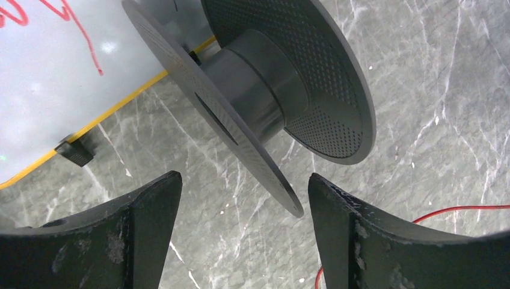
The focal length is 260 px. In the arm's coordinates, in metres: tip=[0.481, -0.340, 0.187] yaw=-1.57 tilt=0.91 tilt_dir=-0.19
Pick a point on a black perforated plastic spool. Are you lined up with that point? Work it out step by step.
Black perforated plastic spool: at (335, 133)
Spot straight below the gripper: (216, 160)
Error right in the image: about 0.074 m
Error up in the image: about 0.027 m
Image right, in the arm's axes = (cos(yaw), sin(yaw)) = (cos(-1.57), sin(-1.57)) = (0.001, -1.000)
Image up, in the arm's axes = (-sin(yaw), cos(yaw)) = (1.000, 0.001)
Move = error right * image right + error up * image up = 0.074 * (0.001, -1.000) + 0.027 * (1.000, 0.001) = (0.027, -0.074) m
Target = tip + move = (0.481, -0.340) + (0.027, -0.074) = (0.508, -0.414) m
Length of the move = sqrt(0.027^2 + (-0.074)^2) = 0.079 m
Lined up (within 0.02 m)? 0.079 >= 0.02, so no
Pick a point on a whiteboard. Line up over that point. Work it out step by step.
Whiteboard: at (79, 60)
Spot straight below the gripper: (216, 160)
Error right in the image: about -0.116 m
Error up in the image: about 0.082 m
Image right, in the arm's axes = (cos(yaw), sin(yaw)) = (cos(-1.57), sin(-1.57)) = (0.001, -1.000)
Image up, in the arm's axes = (-sin(yaw), cos(yaw)) = (1.000, 0.001)
Move = error right * image right + error up * image up = -0.116 * (0.001, -1.000) + 0.082 * (1.000, 0.001) = (0.082, 0.116) m
Target = tip + move = (0.481, -0.340) + (0.082, 0.116) = (0.563, -0.224) m
Length of the move = sqrt(0.082^2 + 0.116^2) = 0.142 m
Lined up before moving (within 0.02 m)? 0.142 >= 0.02, so no
